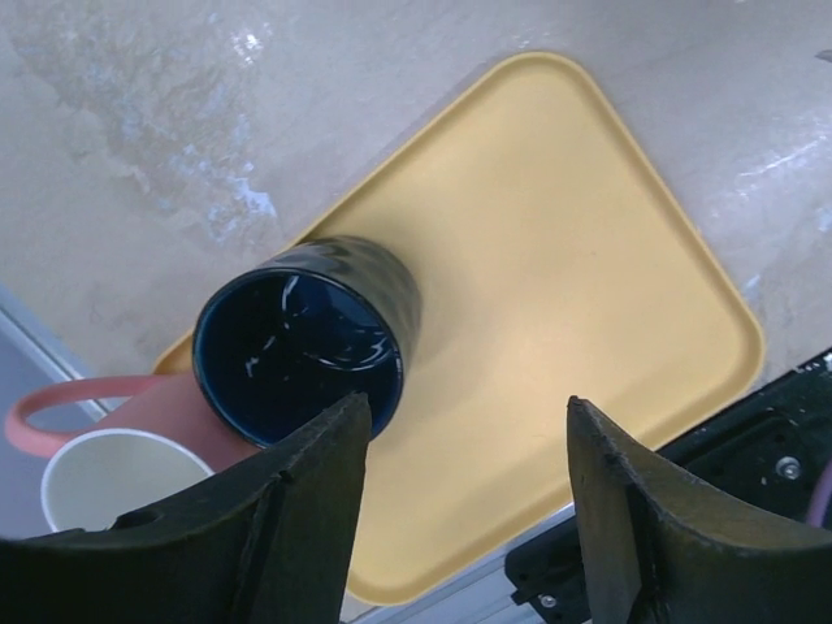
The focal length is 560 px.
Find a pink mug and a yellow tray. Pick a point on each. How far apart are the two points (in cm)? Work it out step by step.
Pink mug: at (165, 410), depth ≈ 24.2 cm
Yellow tray: at (583, 302), depth ≈ 31.1 cm
Difference in the image plane ≈ 19.8 cm
Depth difference = 31.1 - 24.2 = 6.9 cm
Distance = √(difference in the image plane² + depth difference²) = √(19.8² + 6.9²) = 21.0 cm
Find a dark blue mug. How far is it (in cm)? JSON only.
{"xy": [307, 330], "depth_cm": 31.0}
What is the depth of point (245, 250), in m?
0.307
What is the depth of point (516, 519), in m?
0.354
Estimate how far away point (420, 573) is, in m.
0.373
